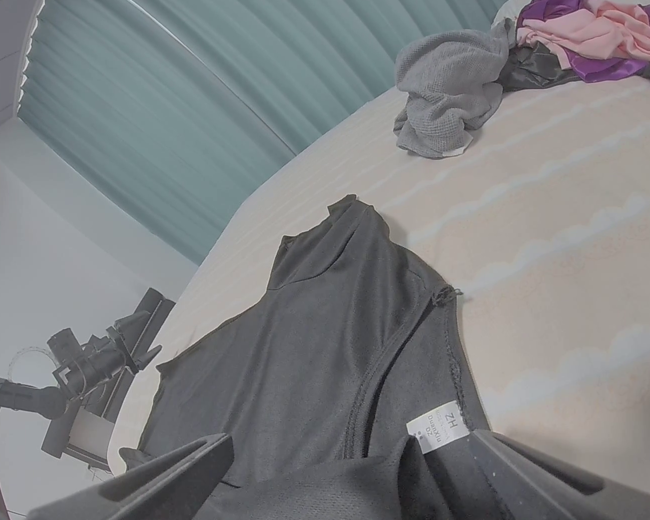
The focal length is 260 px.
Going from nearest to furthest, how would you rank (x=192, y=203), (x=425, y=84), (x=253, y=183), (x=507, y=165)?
(x=507, y=165) → (x=425, y=84) → (x=253, y=183) → (x=192, y=203)

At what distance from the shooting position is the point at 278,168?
1.799 m

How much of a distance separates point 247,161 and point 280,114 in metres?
0.435

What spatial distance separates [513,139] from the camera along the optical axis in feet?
0.735

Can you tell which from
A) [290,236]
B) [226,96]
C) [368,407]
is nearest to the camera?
[368,407]

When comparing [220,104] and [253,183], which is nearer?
[220,104]

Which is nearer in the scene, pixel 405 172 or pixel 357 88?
pixel 405 172

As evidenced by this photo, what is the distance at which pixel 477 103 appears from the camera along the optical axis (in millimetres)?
284

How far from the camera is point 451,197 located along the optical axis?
22.8cm

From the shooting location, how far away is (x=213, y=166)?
188.5cm

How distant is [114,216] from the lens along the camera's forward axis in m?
2.115

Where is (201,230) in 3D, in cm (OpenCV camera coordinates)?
(-117.4, -30.6, 238.9)

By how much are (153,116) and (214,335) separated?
6.680 feet

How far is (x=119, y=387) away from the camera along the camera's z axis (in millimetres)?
1617

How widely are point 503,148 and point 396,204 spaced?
13.0cm

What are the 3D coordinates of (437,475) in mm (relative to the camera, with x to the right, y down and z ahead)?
(53, 100, 88)

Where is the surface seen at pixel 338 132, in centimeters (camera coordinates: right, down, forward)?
(4.7, -49.8, 98.6)

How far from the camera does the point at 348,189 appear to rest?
42.3 centimetres

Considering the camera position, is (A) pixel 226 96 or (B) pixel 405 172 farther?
(A) pixel 226 96

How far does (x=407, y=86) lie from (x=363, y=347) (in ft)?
1.093

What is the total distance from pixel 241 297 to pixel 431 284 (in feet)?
1.162

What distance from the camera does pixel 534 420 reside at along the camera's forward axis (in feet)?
0.261

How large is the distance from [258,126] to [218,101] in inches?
12.47
